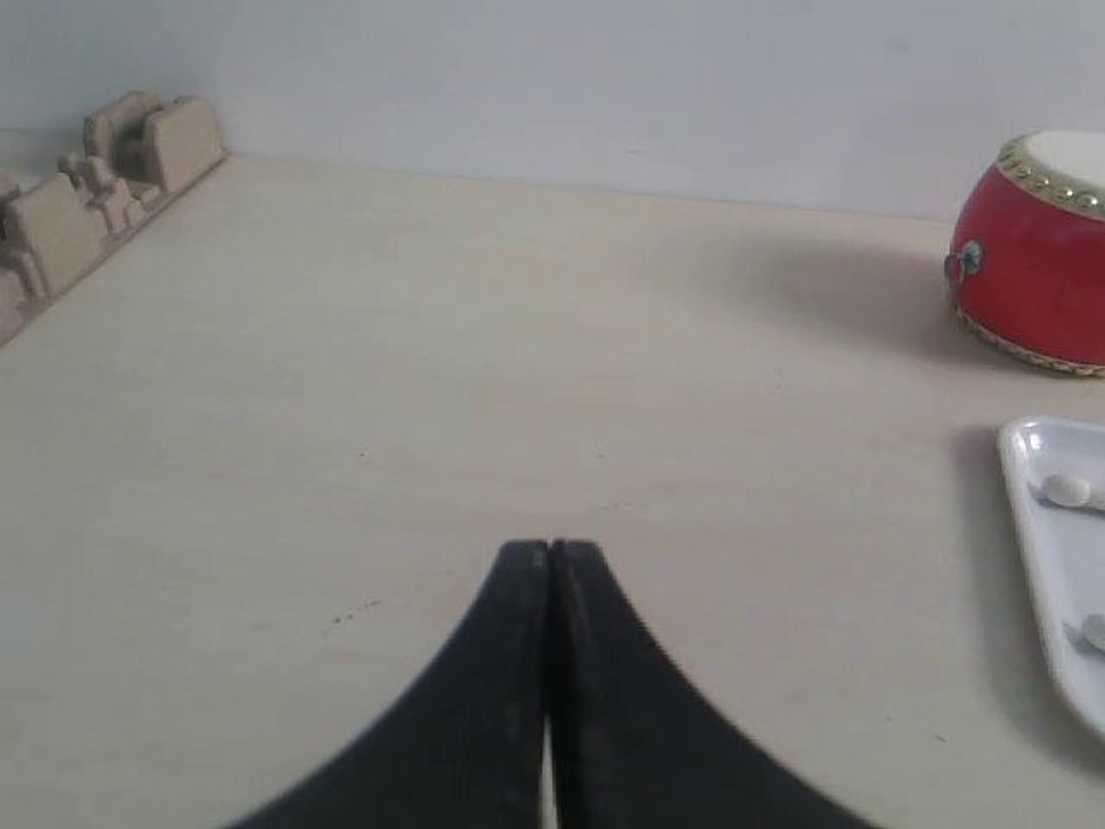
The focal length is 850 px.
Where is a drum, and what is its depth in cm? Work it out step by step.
Pixel: (1026, 259)
Edge pixels: (1024, 137), (1024, 358)
Span in the image = 358 - 137 = 221 px
Physical span ~ 12.7 cm
Distance = focal length * physical span / span in the image = 850 * 12.7 / 221 = 48.8 cm
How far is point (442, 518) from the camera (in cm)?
37.2
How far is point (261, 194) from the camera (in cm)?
64.0
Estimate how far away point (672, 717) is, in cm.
7.5
